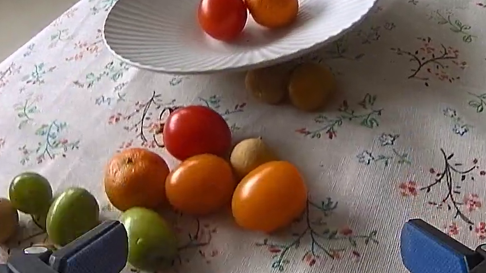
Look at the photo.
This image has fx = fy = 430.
Prompt: Would pulling the plate at (152, 29) to the right bring it closer to the centre of the photo?
Response: yes

Prompt: If the robot collected items in top-down order as shown in the photo, which of the oval orange tomato at (272, 194) or the large orange at (272, 1) would be collected later?
Response: the oval orange tomato

Prompt: If a sonar at the camera pinged, whose echo would come back last, the large orange at (272, 1) or the oval orange tomato at (272, 194)?
Response: the large orange

Prompt: Would the large orange at (272, 1) lead if the oval orange tomato at (272, 194) and the large orange at (272, 1) got reeled in toward the camera together?
Response: no

